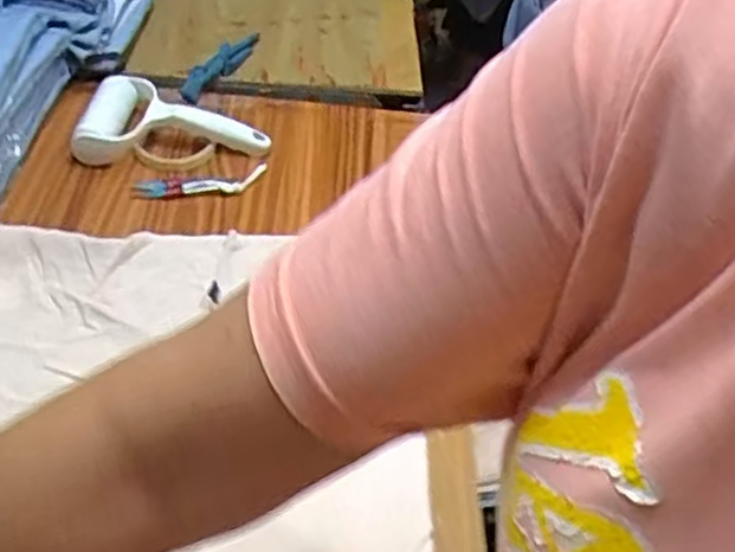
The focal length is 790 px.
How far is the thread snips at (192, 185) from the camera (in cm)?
78.0
